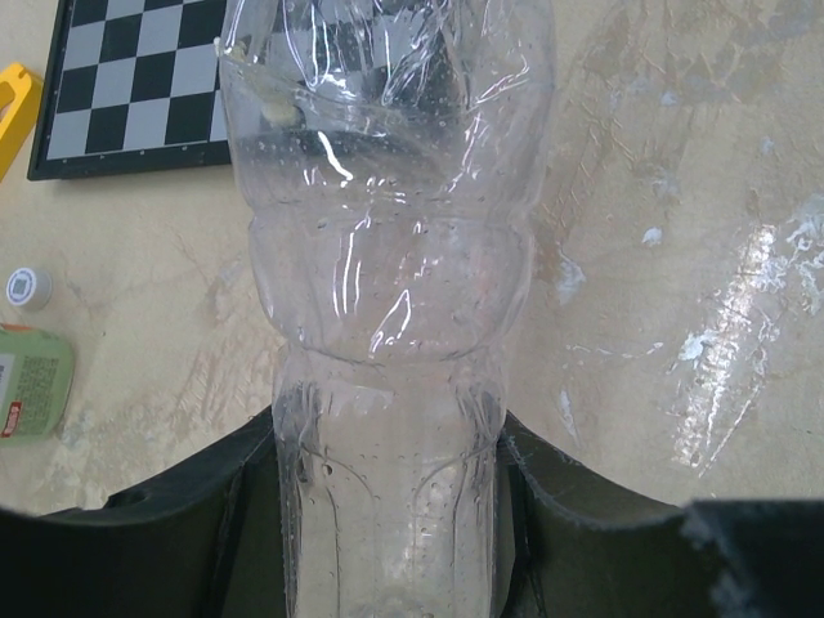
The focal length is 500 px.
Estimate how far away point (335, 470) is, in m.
0.09
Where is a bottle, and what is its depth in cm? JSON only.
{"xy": [35, 359], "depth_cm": 32.2}
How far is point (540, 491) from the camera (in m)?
0.07
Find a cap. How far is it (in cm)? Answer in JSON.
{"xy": [27, 289], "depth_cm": 36.1}
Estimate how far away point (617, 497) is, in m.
0.07
